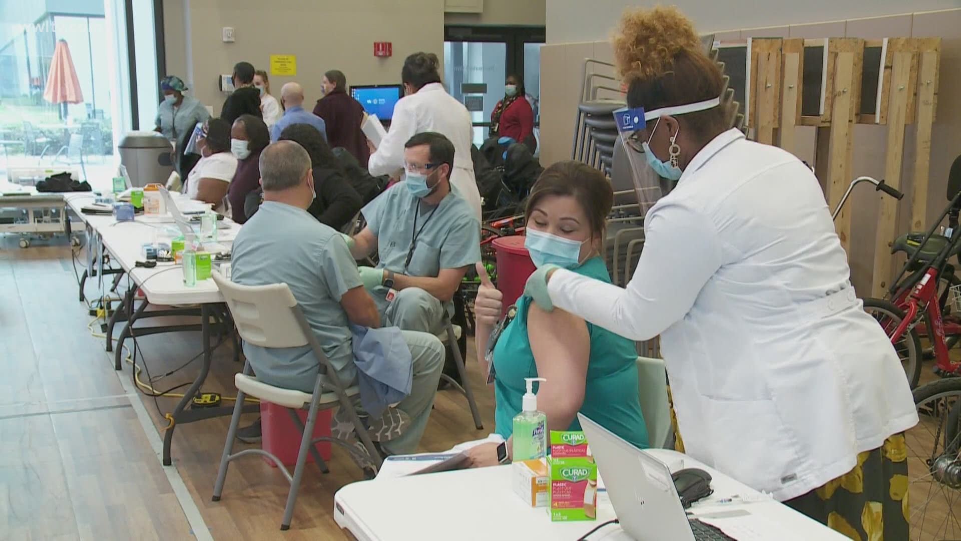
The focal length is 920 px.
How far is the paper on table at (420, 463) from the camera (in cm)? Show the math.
Opposite edges: (383, 460), (458, 453)
Real size ≈ 16.1 cm
Size in pixels = sqrt((458 - 383)^2 + (460 - 453)^2) = 75 px
Depth = focal length * real size / size in pixels = 920 * 16.1 / 75 = 197.5 cm
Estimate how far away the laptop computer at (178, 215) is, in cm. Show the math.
Opposite edges: (159, 187), (190, 234)
Real size ≈ 29.2 cm
Size in pixels = sqrt((190 - 159)^2 + (234 - 187)^2) = 56 px
Depth = focal length * real size / size in pixels = 920 * 29.2 / 56 = 479.7 cm
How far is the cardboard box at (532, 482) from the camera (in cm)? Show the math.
Opposite edges: (534, 459), (534, 507)
Real size ≈ 9.0 cm
Size in pixels = 507 - 459 = 48 px
Depth = focal length * real size / size in pixels = 920 * 9.0 / 48 = 172.5 cm
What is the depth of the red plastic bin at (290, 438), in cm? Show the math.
Opposite edges: (261, 432), (331, 432)
Real size ≈ 28.5 cm
Size in pixels = 331 - 261 = 70 px
Depth = focal length * real size / size in pixels = 920 * 28.5 / 70 = 374.6 cm
